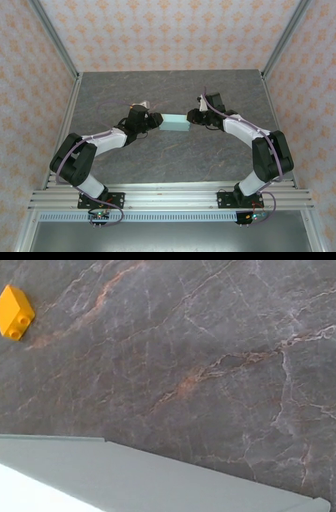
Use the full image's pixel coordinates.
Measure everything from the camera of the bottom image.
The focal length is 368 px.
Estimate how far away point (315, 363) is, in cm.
18.2
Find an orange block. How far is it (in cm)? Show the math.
Pixel: (13, 312)
Endpoints: (1, 332), (24, 294)
Size in the image = √((24 - 1)² + (332 - 294)²) = 44 px
Real size ≈ 4.1 cm
Depth = focal length × real size / size in the image = 368 × 4.1 / 44 = 34.3 cm
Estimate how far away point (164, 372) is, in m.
0.235
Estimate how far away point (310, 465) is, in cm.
17.8
